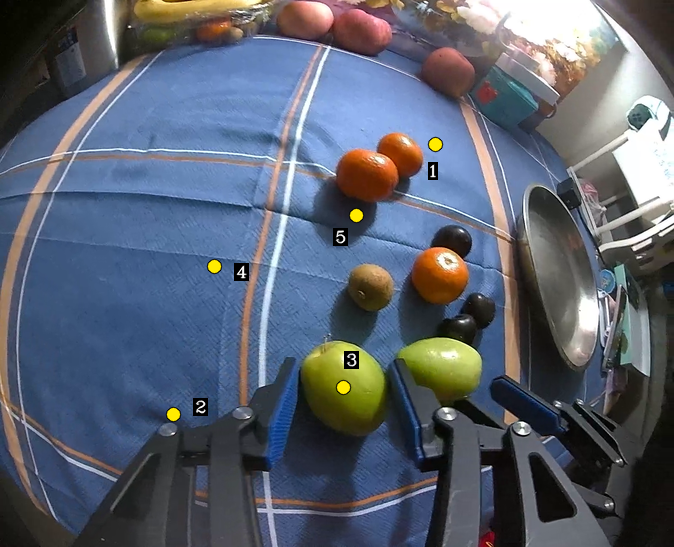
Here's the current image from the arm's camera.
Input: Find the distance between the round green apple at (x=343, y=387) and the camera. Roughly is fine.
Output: 105 mm
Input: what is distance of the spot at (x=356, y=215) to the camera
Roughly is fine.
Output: 166 mm
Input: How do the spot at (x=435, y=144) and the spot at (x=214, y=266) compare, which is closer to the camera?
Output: The spot at (x=214, y=266)
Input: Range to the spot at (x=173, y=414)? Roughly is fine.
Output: 106 mm
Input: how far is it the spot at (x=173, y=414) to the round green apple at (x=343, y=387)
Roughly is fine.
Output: 94 mm
